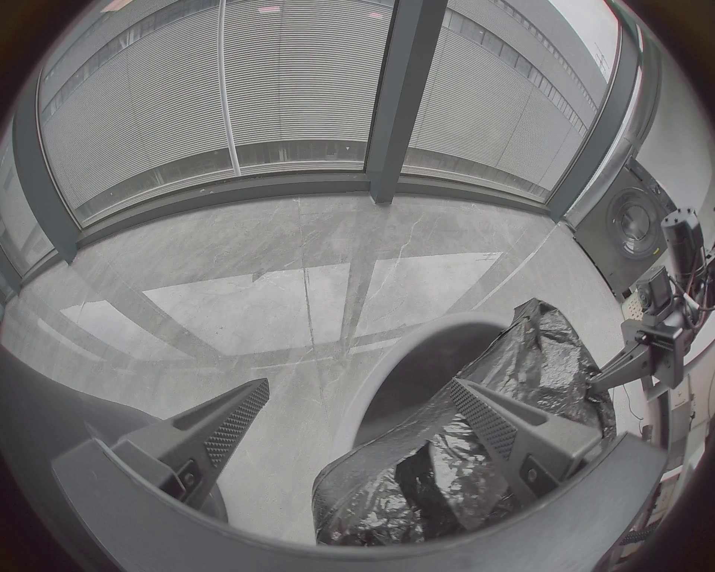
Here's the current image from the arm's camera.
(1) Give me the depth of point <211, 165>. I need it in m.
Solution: The camera is 0.499 metres from point <211, 165>.
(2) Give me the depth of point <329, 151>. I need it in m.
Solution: The camera is 0.600 metres from point <329, 151>.
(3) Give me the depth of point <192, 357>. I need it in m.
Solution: The camera is 0.292 metres from point <192, 357>.
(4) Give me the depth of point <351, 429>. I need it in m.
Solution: The camera is 0.090 metres from point <351, 429>.
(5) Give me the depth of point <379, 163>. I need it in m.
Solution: The camera is 0.572 metres from point <379, 163>.
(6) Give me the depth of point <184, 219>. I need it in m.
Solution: The camera is 0.499 metres from point <184, 219>.
